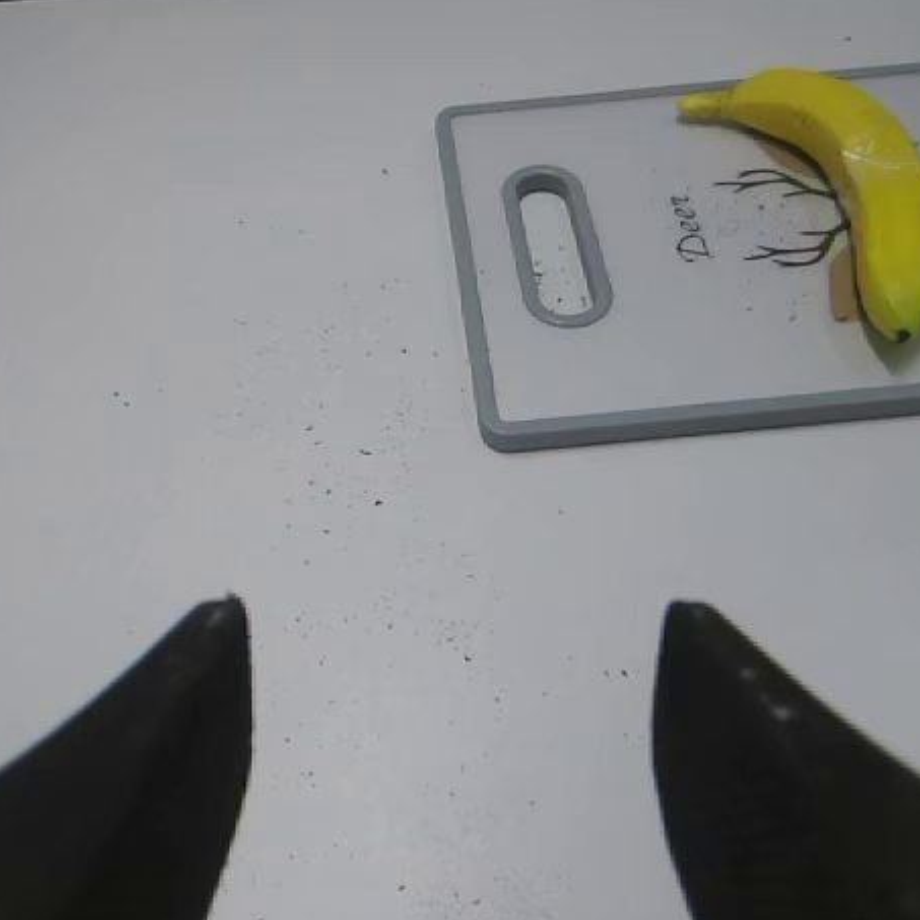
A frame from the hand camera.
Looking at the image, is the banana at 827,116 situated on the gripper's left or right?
That's right.
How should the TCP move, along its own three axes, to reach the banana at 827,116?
Go 0.179 metres right, 0.037 metres up and 0.388 metres forward.
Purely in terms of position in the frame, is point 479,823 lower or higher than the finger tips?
In the frame, point 479,823 appears lower than the finger tips.
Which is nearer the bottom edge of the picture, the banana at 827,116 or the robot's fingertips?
The robot's fingertips are closer to the bottom edge than the banana at 827,116.
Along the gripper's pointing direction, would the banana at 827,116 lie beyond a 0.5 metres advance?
no
